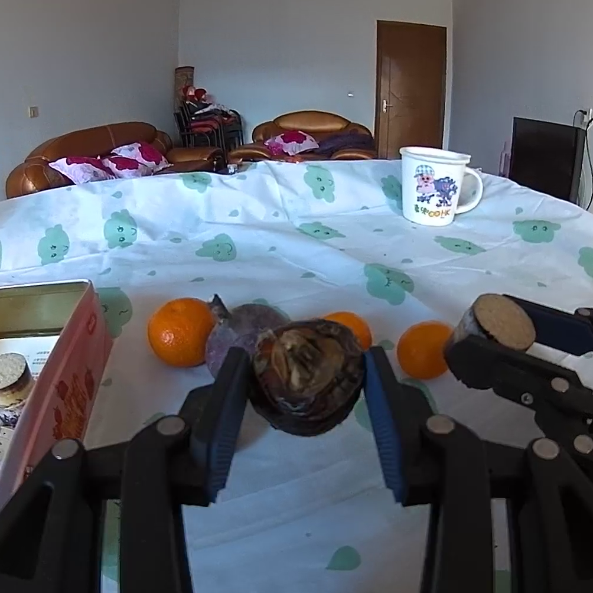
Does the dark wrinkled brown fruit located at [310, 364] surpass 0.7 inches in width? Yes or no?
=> Yes
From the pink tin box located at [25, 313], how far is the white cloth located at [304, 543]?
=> distance from the pink tin box located at [25, 313] to the white cloth located at [304, 543] is roughly 9.8 inches
